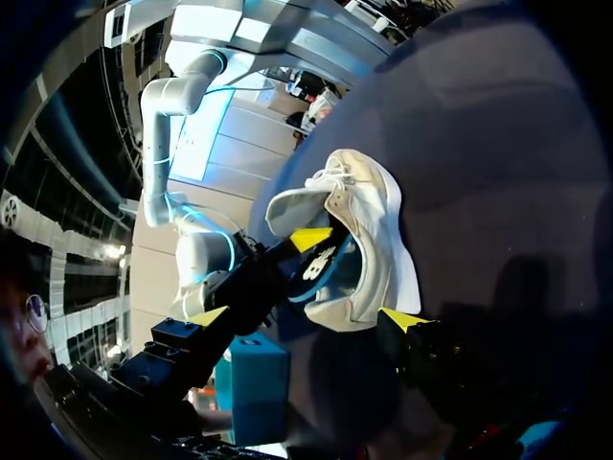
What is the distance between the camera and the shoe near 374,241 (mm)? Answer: 193 mm
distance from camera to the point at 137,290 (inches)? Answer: 66 in
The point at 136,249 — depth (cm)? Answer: 169 cm
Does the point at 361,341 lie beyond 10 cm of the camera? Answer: Yes
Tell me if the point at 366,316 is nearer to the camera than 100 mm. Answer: No
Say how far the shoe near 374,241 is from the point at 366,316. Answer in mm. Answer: 74 mm
